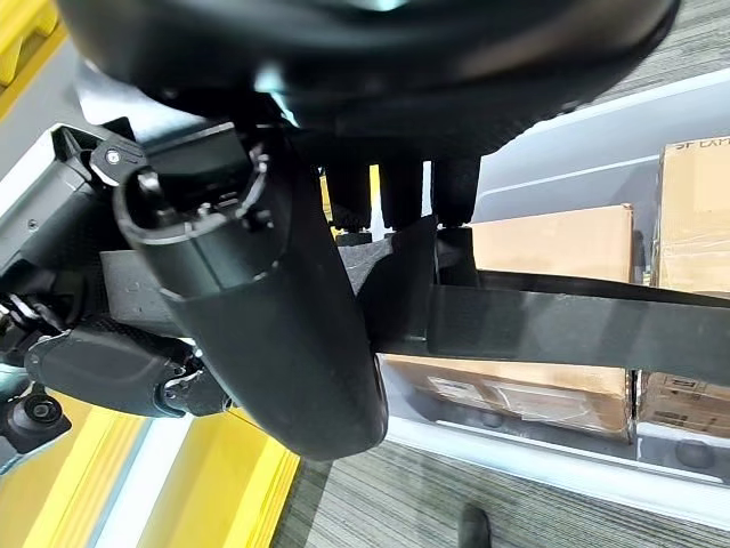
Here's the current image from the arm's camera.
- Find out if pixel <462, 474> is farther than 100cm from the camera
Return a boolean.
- False
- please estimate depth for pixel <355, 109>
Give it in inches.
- 2.0in
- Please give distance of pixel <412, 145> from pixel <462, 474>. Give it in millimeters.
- 827mm
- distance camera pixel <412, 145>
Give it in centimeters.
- 6.8cm
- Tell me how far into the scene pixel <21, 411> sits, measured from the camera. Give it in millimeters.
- 168mm
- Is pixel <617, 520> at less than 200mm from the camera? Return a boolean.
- False
